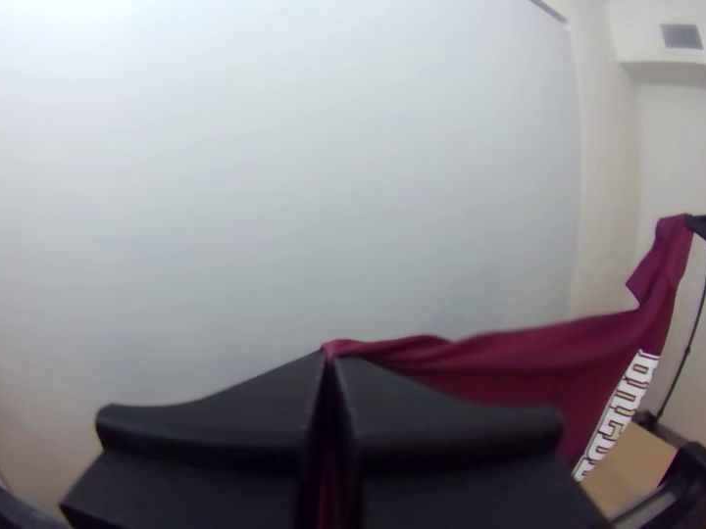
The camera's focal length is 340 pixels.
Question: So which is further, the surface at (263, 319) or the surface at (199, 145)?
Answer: the surface at (263, 319)

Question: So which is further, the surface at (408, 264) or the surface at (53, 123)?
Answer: the surface at (408, 264)

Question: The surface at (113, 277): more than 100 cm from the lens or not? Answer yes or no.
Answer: no

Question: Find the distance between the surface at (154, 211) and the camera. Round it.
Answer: 46 cm

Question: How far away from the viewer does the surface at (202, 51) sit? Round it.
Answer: 43 cm

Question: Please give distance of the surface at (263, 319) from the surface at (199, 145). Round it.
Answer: 32 cm

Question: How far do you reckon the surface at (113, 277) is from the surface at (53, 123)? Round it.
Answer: 29 cm

